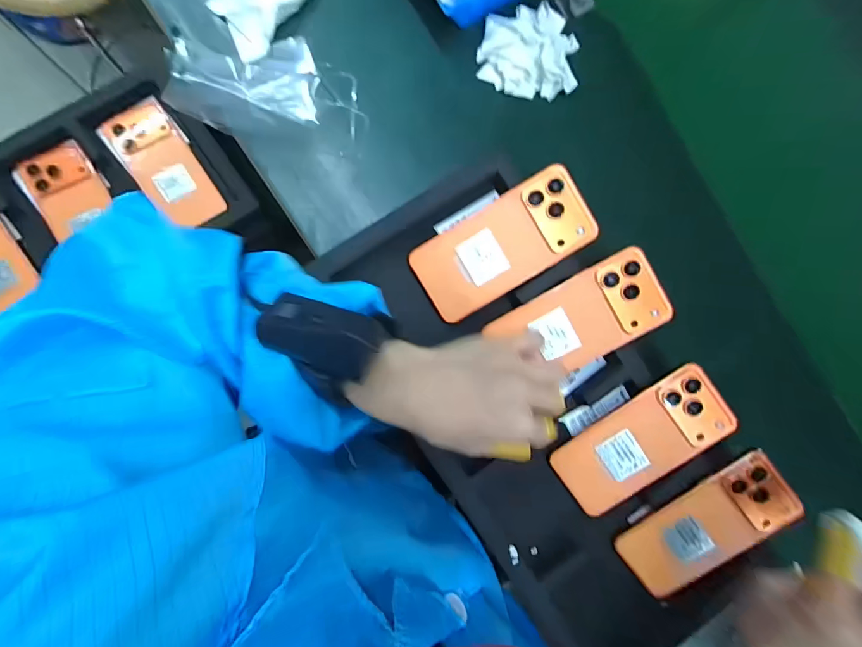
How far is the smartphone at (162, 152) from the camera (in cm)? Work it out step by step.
Opposite edges: (121, 112), (208, 221)
Physical size parallel to the image plane ≈ 17.9 cm
Size in the image = √((208 - 121)² + (221 - 112)²) = 139 px
Focal length ≈ 390 px
Distance from the camera = focal length × physical size / size in the image = 390 × 17.9 / 139 = 50.2 cm
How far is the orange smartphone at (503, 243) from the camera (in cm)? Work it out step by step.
Opposite edges: (426, 293), (582, 196)
Physical size parallel to the image plane ≈ 16.8 cm
Size in the image = √((582 - 426)² + (293 - 196)²) = 184 px
Distance from the camera = focal length × physical size / size in the image = 390 × 16.8 / 184 = 35.6 cm
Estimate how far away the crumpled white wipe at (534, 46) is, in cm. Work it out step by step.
Opposite edges: (476, 50), (578, 50)
Physical size parallel to the image plane ≈ 10.2 cm
Size in the image = 578 - 476 = 102 px
Distance from the camera = focal length × physical size / size in the image = 390 × 10.2 / 102 = 39.0 cm
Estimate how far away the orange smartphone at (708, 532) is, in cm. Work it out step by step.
Opposite edges: (631, 571), (783, 477)
Physical size parallel to the image plane ≈ 16.9 cm
Size in the image = √((783 - 631)² + (571 - 477)²) = 179 px
Distance from the camera = focal length × physical size / size in the image = 390 × 16.9 / 179 = 36.8 cm
